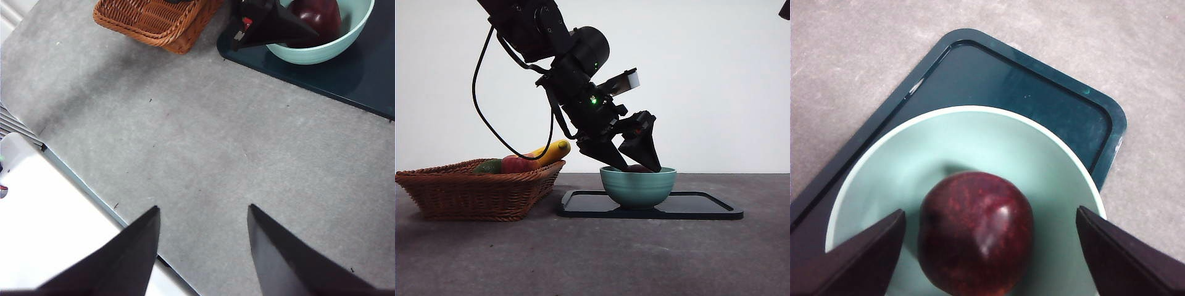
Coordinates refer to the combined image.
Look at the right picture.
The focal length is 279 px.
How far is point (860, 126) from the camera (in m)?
0.204
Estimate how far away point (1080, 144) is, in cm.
20.8
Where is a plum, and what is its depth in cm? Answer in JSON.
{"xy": [976, 233], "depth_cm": 12.3}
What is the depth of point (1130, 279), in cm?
8.2
